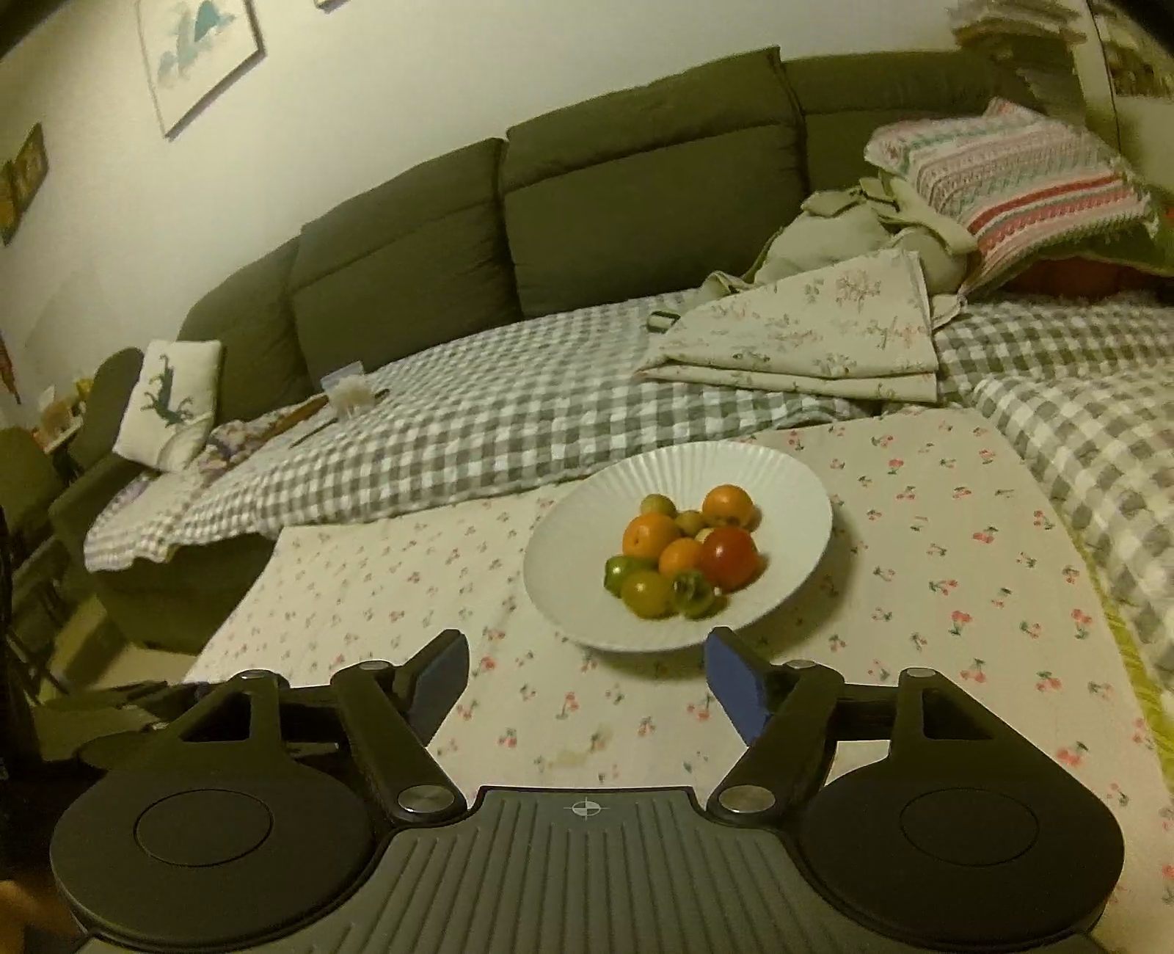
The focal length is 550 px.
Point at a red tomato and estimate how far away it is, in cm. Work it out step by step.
Pixel: (731, 558)
Opposite edges: (708, 536), (752, 580)
Size in pixels = √((752 − 708)² + (580 − 536)²) = 62 px
Real size ≈ 3.9 cm
Depth = focal length × real size ÷ size in pixels = 550 × 3.9 ÷ 62 = 34.6 cm
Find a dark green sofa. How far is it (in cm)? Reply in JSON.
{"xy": [646, 206], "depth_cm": 86.4}
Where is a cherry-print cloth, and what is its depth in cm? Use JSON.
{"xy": [918, 588], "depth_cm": 28.9}
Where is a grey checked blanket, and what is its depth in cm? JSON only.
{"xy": [478, 434], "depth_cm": 58.3}
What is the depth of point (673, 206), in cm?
84.6
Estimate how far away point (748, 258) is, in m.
0.82
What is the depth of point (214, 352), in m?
1.17
